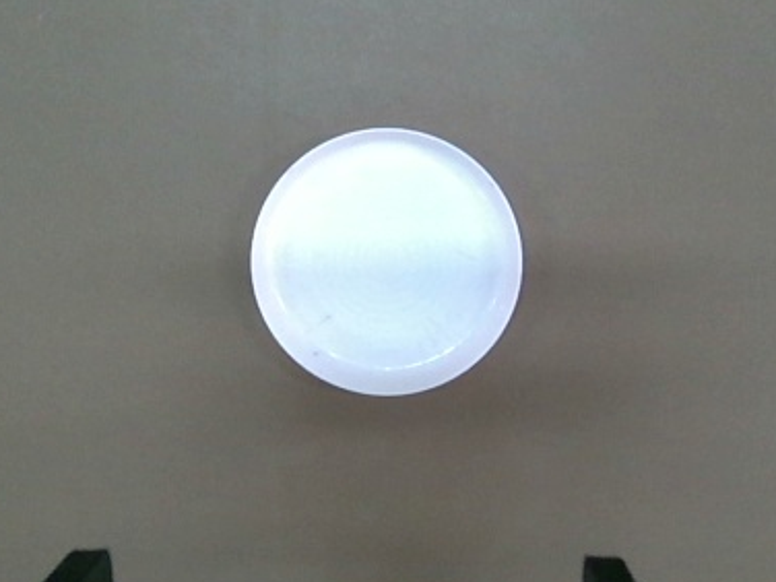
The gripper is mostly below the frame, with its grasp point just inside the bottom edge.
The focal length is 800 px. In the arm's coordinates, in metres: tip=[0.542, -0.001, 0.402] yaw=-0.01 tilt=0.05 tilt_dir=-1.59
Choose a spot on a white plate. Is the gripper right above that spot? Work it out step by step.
White plate: at (386, 244)
Where the gripper would land: (386, 275)
Offset right in the picture ≈ 0.001 m
Offset up in the picture ≈ 0.022 m
Picture right, in the arm's axes = (cos(yaw), sin(yaw)) = (cos(-0.01), sin(-0.01)) = (1.000, -0.010)
Picture up, in the arm's axes = (-sin(yaw), cos(yaw)) = (0.010, 1.000)
Move = offset right · picture right + offset up · picture up = 0.001 · (1.000, -0.010) + 0.022 · (0.010, 1.000) = (0.001, 0.022) m
Target = tip + move = (0.542, -0.001) + (0.001, 0.022) = (0.543, 0.021) m
Distance to move = √(0.001² + 0.022²) = 0.022 m
Lined up (within 0.02 m)? 0.022 ≥ 0.02, so no
